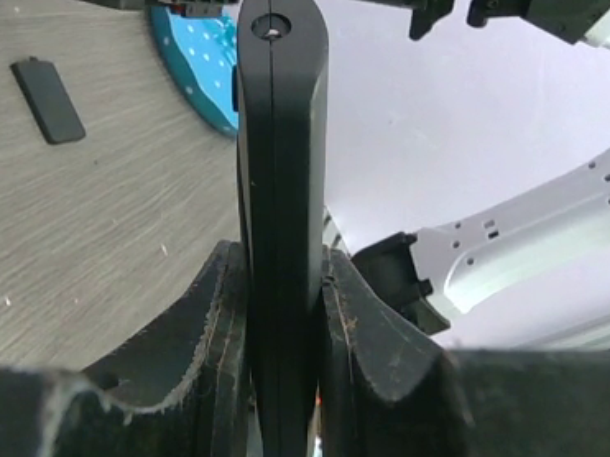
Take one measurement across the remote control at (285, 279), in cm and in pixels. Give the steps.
Real size ≈ 1.2 cm
Opposite edges: (249, 279), (321, 279)
Size in pixels = 321 - 249 = 72 px
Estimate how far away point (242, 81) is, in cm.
8.7
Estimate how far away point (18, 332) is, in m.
0.320
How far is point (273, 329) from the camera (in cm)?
10.8
